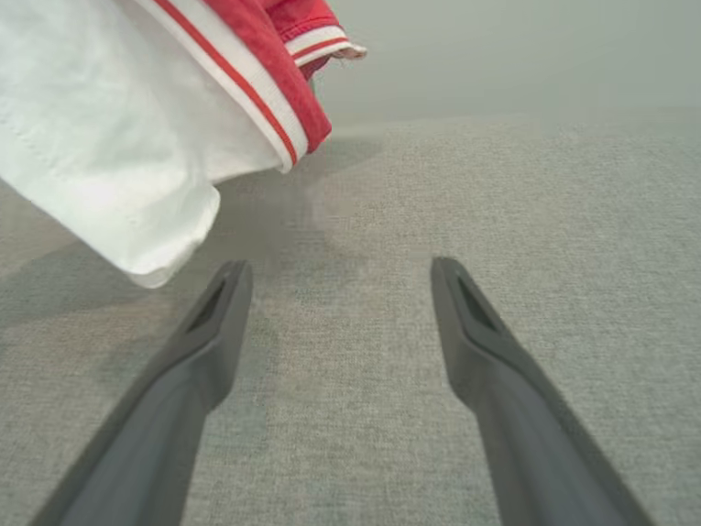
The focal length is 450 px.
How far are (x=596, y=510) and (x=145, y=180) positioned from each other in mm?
141

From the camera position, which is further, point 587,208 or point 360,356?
point 587,208

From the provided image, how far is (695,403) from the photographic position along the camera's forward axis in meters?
0.178

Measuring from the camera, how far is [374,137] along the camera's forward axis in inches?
14.82

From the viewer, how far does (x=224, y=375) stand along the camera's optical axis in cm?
8.5

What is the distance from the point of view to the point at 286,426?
0.594 feet

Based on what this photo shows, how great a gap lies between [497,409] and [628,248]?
0.683 feet

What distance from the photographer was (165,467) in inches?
2.54

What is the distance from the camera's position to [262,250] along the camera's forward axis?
260 mm

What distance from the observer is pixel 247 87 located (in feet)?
0.520

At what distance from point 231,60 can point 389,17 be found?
1.810 feet

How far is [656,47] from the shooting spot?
0.618 metres

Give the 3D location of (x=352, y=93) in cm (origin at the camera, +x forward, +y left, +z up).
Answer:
(70.2, -0.4, 27.0)

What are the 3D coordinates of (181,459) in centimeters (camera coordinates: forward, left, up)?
(6.9, 2.6, -3.0)

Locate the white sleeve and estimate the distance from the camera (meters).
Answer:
(41, 90), 0.123 meters

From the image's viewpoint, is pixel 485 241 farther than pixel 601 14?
No

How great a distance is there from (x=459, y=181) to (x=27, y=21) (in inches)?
9.81

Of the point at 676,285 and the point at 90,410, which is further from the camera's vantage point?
the point at 676,285
